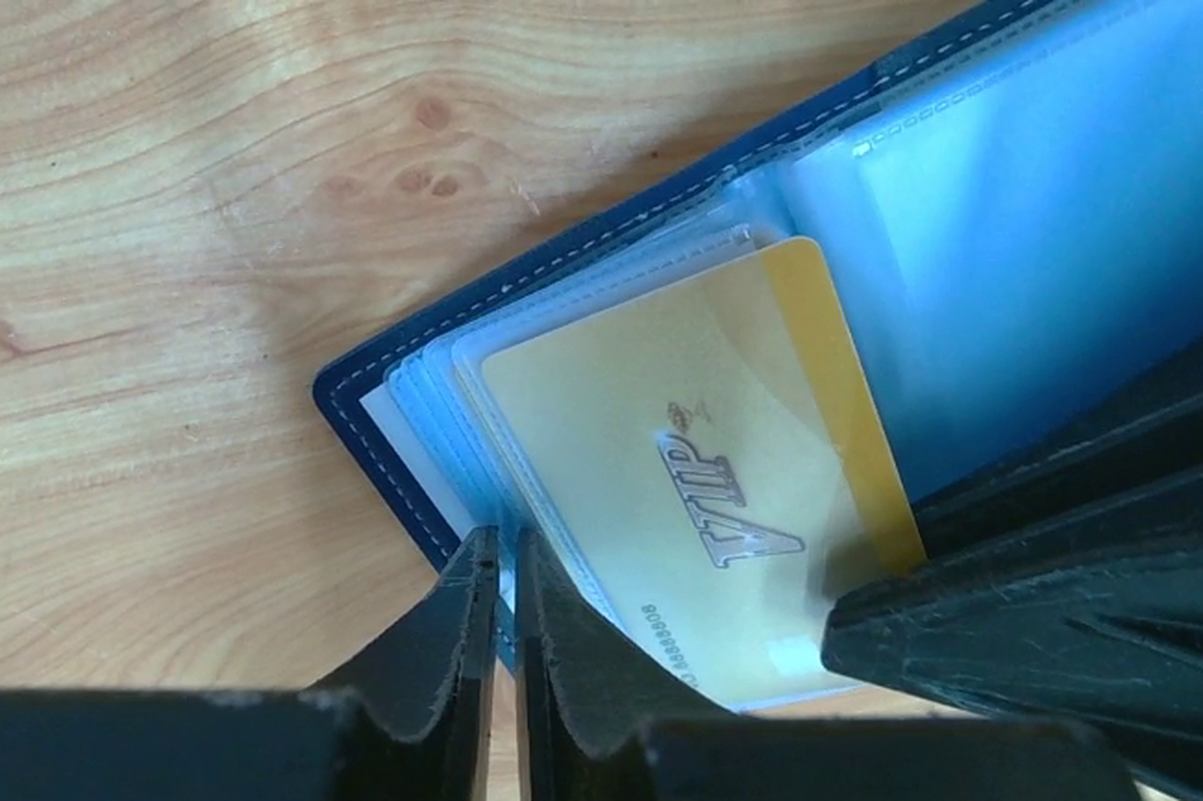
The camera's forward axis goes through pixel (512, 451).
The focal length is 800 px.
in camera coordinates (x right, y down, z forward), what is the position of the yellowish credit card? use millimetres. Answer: (29, -6, 129)
